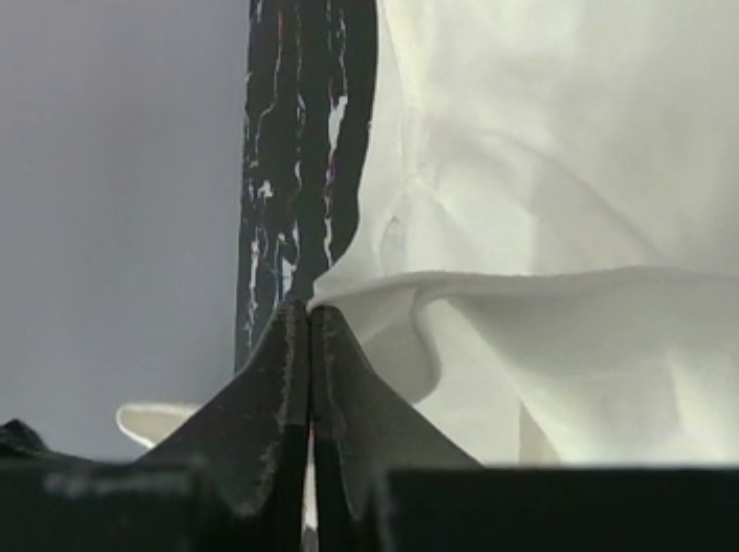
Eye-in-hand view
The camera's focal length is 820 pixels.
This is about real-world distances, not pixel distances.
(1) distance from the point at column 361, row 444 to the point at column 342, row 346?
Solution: 0.036 metres.
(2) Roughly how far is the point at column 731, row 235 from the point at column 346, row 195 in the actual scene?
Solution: 0.199 metres.
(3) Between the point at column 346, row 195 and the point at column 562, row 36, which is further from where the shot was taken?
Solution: The point at column 346, row 195.
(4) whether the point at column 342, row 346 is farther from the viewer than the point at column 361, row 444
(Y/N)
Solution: Y.
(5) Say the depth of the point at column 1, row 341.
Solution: 0.536 metres.
